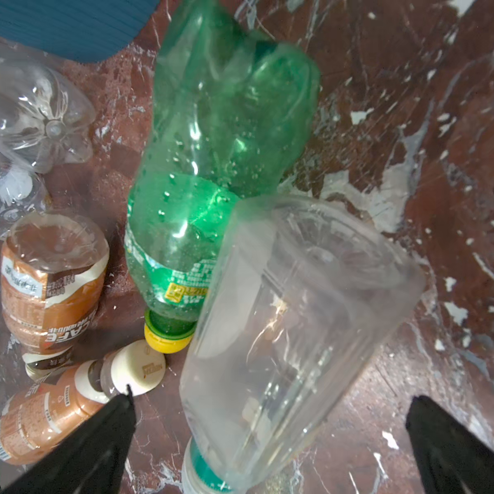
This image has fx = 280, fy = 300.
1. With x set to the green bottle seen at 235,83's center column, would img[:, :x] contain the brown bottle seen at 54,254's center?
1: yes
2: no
1
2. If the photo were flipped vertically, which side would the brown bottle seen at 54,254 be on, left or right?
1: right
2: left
2
